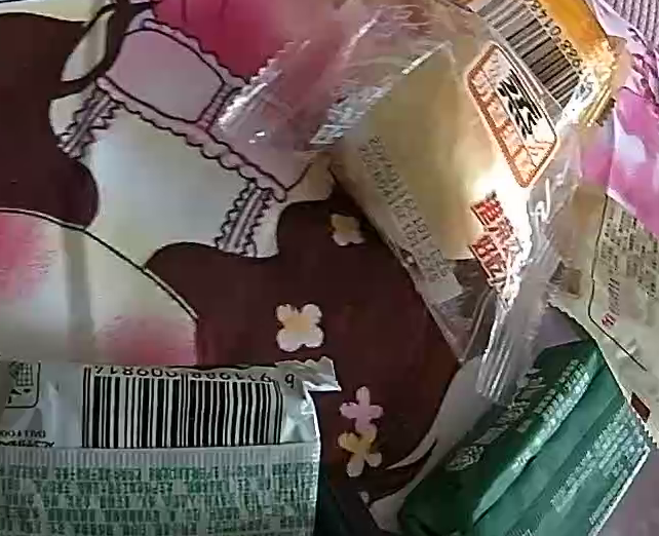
Prompt: How far does the pale green packet seen at <151, 522> lie from the point of view of this shot?
Response: 0.091 meters.

Prompt: Tell me how far into the scene pixel <221, 472> sits, measured from the camera.
Response: 0.095 meters.

Prompt: Range to pixel <326, 180>?
Response: 0.169 meters.

Prompt: In terms of distance from the camera, does pixel <111, 503> exceed pixel <649, 171>? Write 1 for yes and 0 for no.
Response: 0

Prompt: What's the distance to pixel <232, 409> from the camera position?
Response: 0.099 meters.

Prompt: Find which of pixel <569, 386> and pixel <633, 249> lies farther from the camera.
Response: Pixel <633, 249>.

Prompt: Between the pale green packet seen at <151, 522> and pixel <569, 386>, what's the distance?
Response: 0.113 meters.

